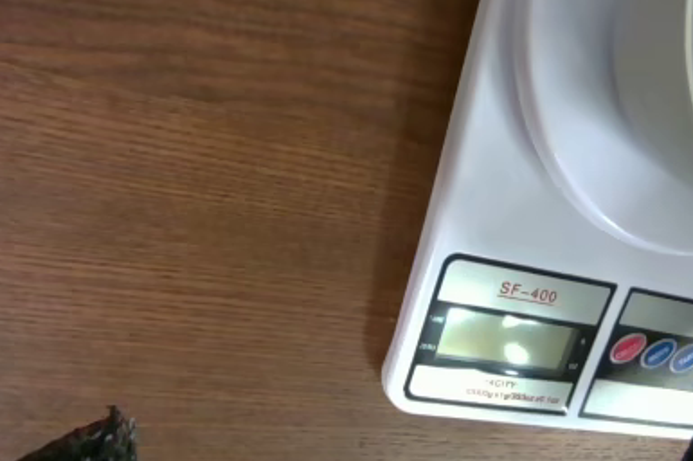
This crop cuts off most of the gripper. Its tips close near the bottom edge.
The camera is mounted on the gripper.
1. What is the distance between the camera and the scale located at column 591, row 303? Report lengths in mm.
213 millimetres
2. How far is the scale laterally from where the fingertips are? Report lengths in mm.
right: 63 millimetres
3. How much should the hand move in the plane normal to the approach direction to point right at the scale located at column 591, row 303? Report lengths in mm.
right: 63 millimetres, down: 38 millimetres
